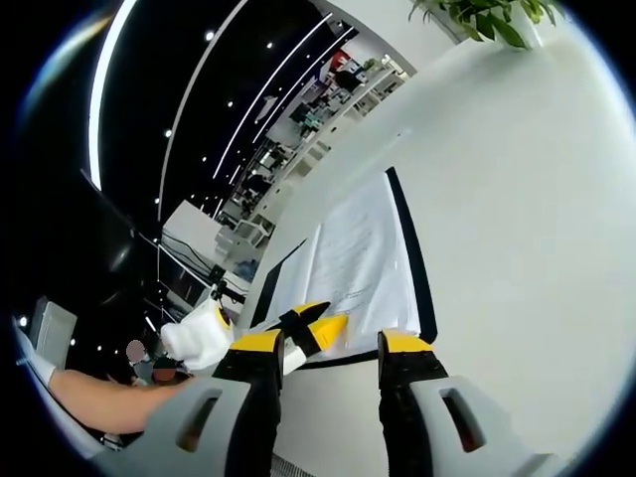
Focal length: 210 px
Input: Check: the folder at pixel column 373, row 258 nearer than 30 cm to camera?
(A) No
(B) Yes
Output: (B)
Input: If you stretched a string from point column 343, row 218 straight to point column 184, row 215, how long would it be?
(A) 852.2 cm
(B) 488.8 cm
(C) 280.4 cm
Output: (B)
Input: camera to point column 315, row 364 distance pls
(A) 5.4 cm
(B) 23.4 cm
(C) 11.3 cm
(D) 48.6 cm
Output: (B)
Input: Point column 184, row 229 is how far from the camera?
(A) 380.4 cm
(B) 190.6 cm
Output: (A)
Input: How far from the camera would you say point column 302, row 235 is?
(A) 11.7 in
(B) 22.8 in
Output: (B)
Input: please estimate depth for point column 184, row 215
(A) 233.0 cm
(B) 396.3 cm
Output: (B)
